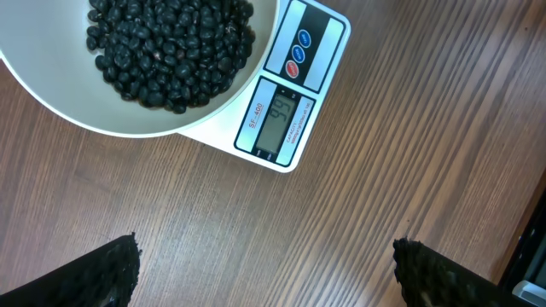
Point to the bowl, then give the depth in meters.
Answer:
(51, 101), 0.161 meters

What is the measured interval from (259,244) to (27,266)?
229mm

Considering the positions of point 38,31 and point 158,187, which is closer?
point 38,31

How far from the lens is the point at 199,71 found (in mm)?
211

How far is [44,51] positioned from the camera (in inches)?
7.07

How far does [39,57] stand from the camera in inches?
6.87

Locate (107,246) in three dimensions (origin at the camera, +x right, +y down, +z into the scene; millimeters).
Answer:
(-49, 27, 81)

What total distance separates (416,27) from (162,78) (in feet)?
0.79

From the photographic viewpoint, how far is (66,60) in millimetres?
193

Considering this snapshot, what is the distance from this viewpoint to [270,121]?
25.1cm

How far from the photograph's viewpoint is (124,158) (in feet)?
0.87

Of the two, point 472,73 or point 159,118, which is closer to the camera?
point 159,118

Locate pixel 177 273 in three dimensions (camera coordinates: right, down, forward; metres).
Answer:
(-0.097, 0.120, 0.279)

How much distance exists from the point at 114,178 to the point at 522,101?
16.38 inches

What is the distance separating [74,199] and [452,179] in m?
0.38

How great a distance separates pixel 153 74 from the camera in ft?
0.70

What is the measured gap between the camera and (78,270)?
0.07 metres

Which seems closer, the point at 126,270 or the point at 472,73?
the point at 126,270
